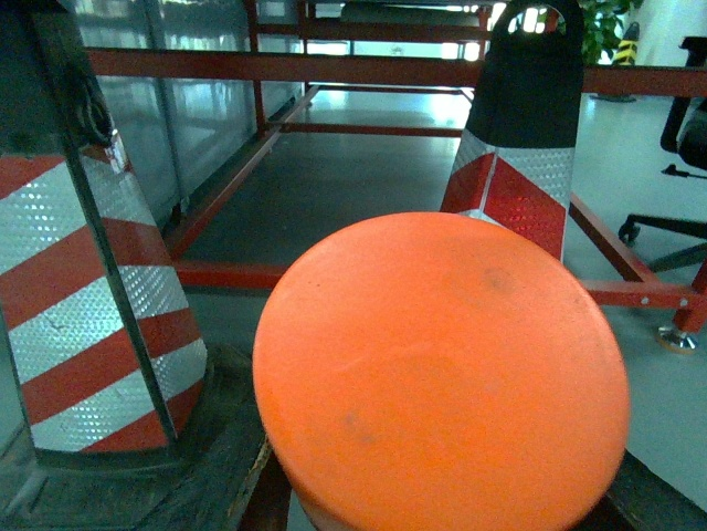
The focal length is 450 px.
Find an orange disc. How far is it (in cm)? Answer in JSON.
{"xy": [465, 414], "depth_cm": 6.0}
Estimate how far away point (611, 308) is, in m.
1.134
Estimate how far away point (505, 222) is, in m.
0.548
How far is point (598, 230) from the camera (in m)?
1.213
